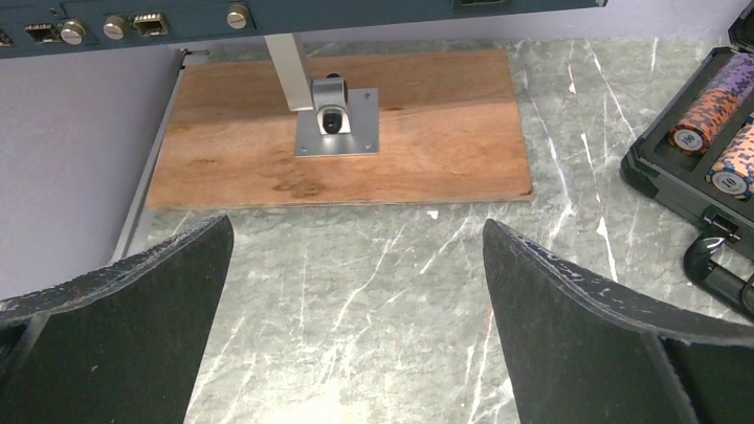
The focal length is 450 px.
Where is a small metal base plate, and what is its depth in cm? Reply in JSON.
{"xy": [314, 143], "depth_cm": 54.1}
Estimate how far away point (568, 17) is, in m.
0.59
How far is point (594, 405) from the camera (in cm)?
7.4
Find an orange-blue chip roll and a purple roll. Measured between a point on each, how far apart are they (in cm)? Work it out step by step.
Orange-blue chip roll: pixel (746, 159), depth ≈ 42.6 cm
Purple roll: pixel (739, 73), depth ≈ 48.1 cm
Difference in the image plane ≈ 10.2 cm
Depth difference = 48.1 - 42.6 = 5.5 cm
Distance = √(difference in the image plane² + depth difference²) = √(10.2² + 5.5²) = 11.6 cm
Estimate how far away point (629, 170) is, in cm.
47.6
